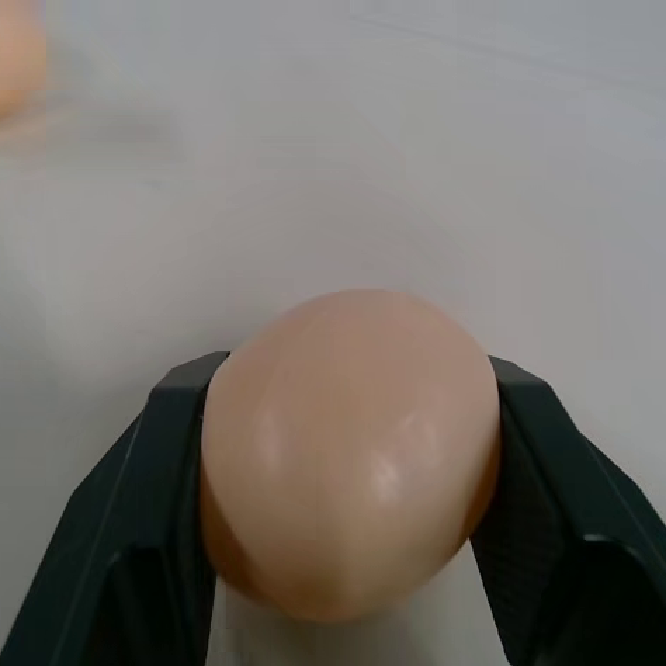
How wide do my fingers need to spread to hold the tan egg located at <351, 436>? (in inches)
1.5 inches
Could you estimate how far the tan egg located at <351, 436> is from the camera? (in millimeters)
62 millimeters
